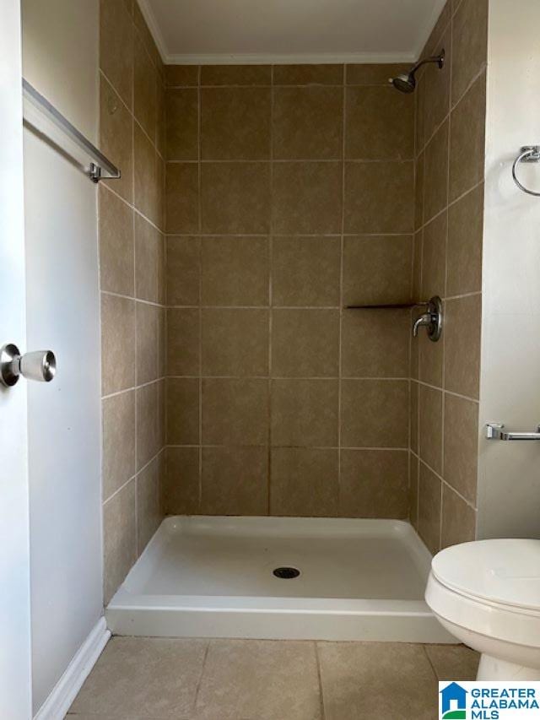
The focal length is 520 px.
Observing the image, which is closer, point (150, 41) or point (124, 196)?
point (124, 196)

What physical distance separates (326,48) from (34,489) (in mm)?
2199

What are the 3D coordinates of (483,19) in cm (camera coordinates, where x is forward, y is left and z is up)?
(155, -64, 102)

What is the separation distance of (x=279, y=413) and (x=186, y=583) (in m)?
0.87

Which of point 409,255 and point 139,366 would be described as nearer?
point 139,366

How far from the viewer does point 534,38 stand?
1510 mm

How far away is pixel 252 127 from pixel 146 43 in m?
0.57

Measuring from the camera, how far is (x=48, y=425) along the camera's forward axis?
4.19 feet

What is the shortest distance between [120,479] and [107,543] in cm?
21

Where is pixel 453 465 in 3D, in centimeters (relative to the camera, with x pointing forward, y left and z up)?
(179, -64, -37)

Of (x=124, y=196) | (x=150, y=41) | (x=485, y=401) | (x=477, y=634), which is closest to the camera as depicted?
(x=477, y=634)

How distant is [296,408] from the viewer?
248cm

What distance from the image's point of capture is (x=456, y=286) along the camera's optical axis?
70.7 inches

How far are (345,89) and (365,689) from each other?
2.39 metres

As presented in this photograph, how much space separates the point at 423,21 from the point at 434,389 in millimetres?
1503

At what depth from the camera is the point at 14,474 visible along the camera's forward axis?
71 cm

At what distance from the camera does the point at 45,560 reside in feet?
4.13

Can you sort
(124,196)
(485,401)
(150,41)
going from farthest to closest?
(150,41), (124,196), (485,401)

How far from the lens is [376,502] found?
2486 mm

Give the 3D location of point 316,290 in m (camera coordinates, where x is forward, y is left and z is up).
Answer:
(2.45, -0.22, 0.33)

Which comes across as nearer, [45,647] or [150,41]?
[45,647]

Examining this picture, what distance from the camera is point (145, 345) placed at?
2.12 meters

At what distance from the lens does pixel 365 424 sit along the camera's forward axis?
247cm
